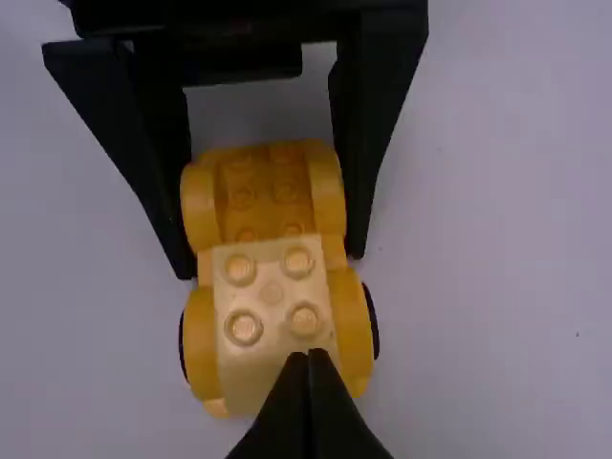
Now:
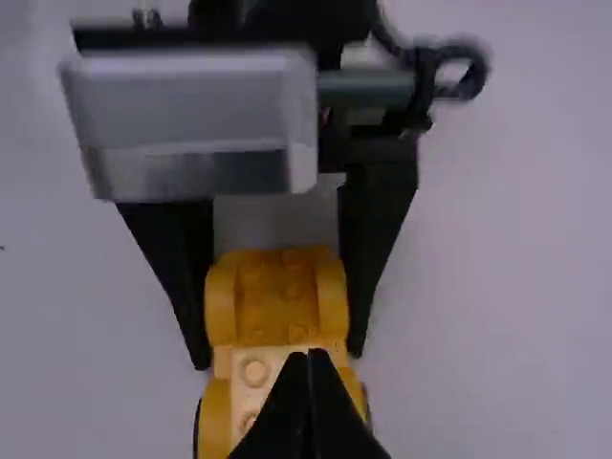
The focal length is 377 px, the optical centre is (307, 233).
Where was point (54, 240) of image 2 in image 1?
[10, 157]
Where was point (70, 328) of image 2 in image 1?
[38, 250]
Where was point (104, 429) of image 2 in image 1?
[85, 350]
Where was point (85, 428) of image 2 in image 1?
[65, 350]
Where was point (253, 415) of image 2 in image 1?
[240, 316]
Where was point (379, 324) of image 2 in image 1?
[375, 229]
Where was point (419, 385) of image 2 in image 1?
[420, 290]
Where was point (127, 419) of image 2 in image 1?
[109, 338]
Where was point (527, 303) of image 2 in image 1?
[536, 201]
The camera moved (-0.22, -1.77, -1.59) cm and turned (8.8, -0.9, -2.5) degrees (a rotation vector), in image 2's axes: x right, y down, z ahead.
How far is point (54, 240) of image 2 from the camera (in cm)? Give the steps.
Same point in image 1: (10, 157)
Lens distortion: small
Corrected for the turn = (10, 157) rotated by (-8.8, 0.9, 2.5) degrees = (28, 204)
Disparity in y = 204 - 240 = -36 px
Pixels from centre = 204 - 233 = -29 px
Depth = (focal length * move down - pixels from centre * move ahead) / disparity = (377 * (-1.77) - (-29) * (-1.59)) / (-36) = (-667.29 - 46.11) / (-36) = -713.4 / (-36) = 19.8 cm
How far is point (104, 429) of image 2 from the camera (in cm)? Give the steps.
Same point in image 1: (85, 350)
Lens distortion: small
Corrected for the turn = (85, 350) rotated by (-8.8, 0.9, 2.5) degrees = (73, 405)
Disparity in x = 73 - 104 = -31 px
Pixels from centre = 73 - 307 = -234 px
Depth = (focal length * move right - pixels from centre * move ahead) / disparity = (377 * (-0.22) - (-234) * (-1.59)) / (-31) = (-82.94 - 372.06) / (-31) = -455 / (-31) = 14.7 cm
